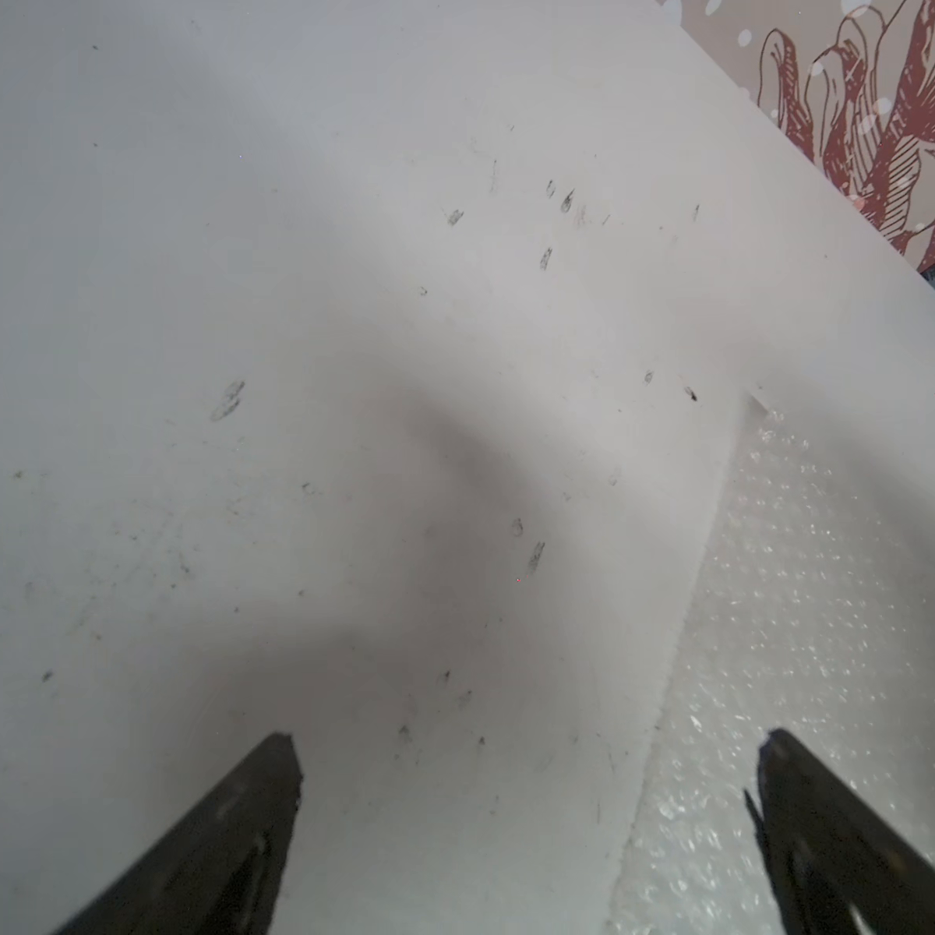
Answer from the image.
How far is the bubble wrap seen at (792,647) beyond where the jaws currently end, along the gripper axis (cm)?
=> about 9.1cm
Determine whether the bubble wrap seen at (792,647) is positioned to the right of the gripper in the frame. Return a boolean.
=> true
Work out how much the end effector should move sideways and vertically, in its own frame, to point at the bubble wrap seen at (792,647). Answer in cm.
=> 10.6cm to the right; 6.9cm down
